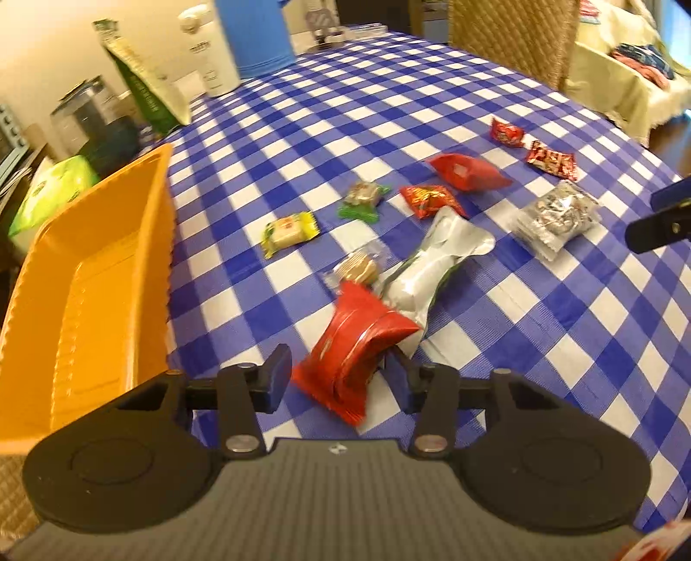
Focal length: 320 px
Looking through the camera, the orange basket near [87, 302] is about 255 millimeters away.
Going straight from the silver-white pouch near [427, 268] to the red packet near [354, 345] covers 68 millimeters.
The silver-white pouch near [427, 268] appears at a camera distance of 183 millimeters.
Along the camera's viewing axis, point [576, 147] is 261 millimeters out.
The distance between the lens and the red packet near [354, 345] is 146 millimeters.
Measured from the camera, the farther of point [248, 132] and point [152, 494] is point [248, 132].
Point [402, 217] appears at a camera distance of 238 millimeters.
